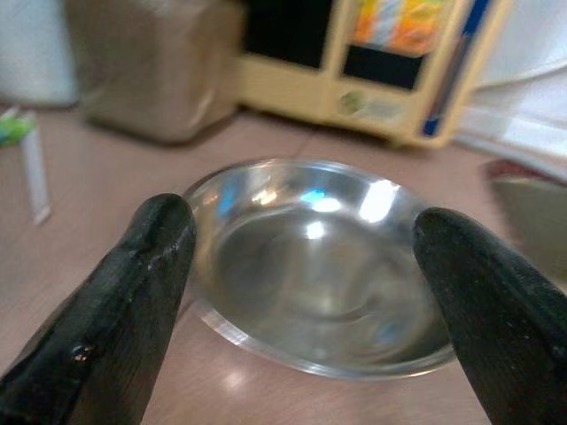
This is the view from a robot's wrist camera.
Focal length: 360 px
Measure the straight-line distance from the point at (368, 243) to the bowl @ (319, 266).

Looks like 4.2 centimeters.

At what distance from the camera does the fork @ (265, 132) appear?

I can't find the fork in this picture.

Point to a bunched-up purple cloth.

I can't spot any bunched-up purple cloth.

